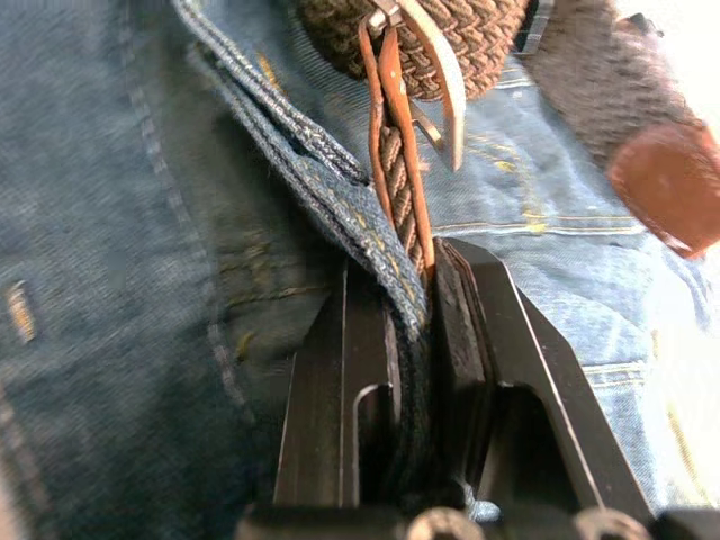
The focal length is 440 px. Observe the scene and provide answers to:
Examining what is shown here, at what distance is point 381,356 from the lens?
2.44 inches

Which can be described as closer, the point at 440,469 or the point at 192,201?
the point at 440,469

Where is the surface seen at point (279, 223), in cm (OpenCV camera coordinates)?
(-1.7, -0.9, 9.6)

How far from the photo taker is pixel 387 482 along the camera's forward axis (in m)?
0.065

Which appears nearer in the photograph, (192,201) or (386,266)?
(386,266)

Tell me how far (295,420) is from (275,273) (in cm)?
4.2

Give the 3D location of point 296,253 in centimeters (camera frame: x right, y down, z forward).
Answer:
(-1.4, -0.3, 9.5)

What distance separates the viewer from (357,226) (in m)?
0.072

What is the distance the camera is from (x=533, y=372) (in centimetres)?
5.9

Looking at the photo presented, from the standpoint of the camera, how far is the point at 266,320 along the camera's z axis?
8.9 cm

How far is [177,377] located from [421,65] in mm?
76

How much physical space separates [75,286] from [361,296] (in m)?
0.052

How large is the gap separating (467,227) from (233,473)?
0.083 meters

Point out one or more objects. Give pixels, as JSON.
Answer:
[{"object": "buckle", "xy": [433, 80]}]

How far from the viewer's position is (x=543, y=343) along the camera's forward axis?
2.50 inches

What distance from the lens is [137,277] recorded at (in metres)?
0.083

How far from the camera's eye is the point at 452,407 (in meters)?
0.060

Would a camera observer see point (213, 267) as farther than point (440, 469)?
Yes
